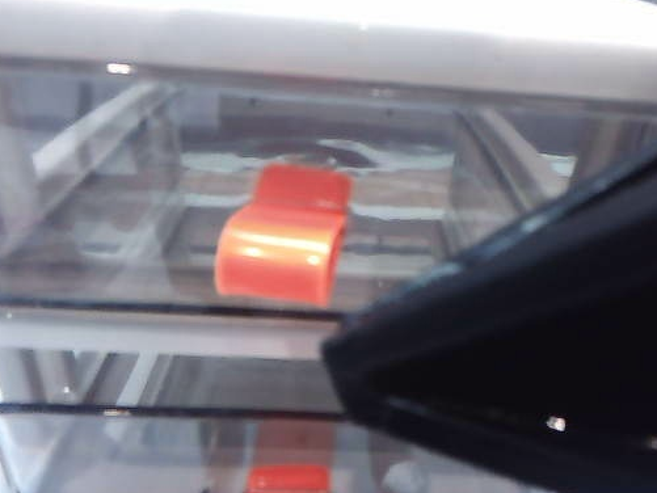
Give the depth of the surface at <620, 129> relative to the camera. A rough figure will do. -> About 0.10 m.
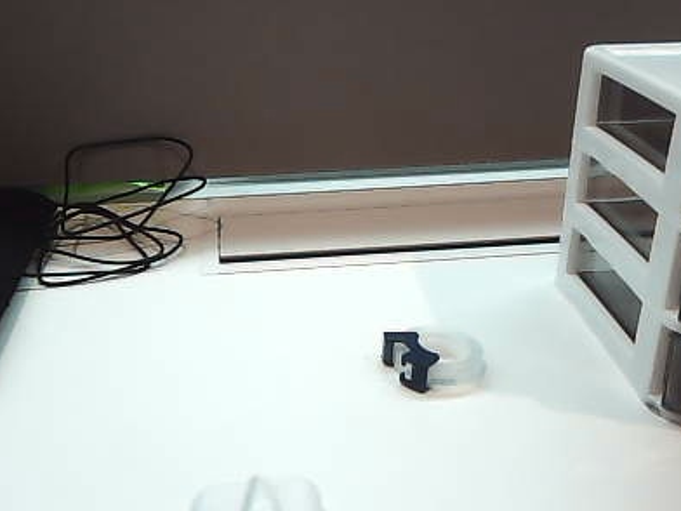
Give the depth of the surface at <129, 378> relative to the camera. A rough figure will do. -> About 0.45 m.
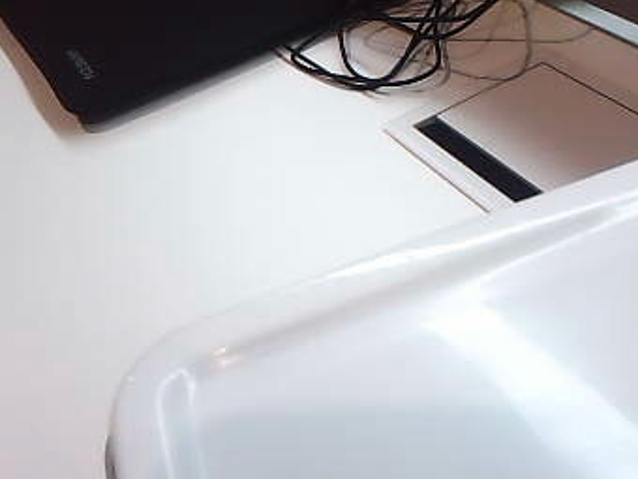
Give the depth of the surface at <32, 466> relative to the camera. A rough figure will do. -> About 0.35 m.
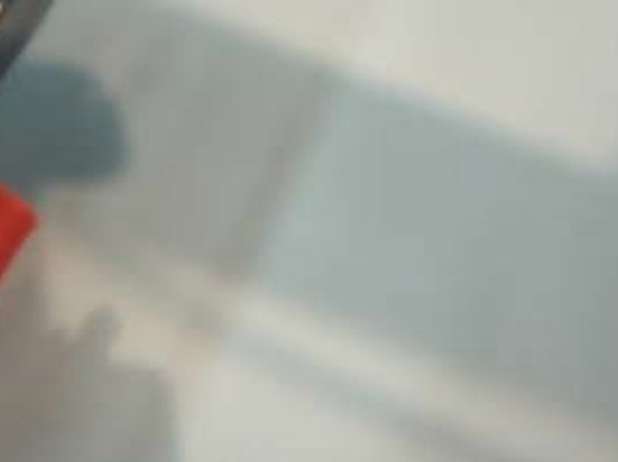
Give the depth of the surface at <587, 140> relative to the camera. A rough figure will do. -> About 0.27 m.
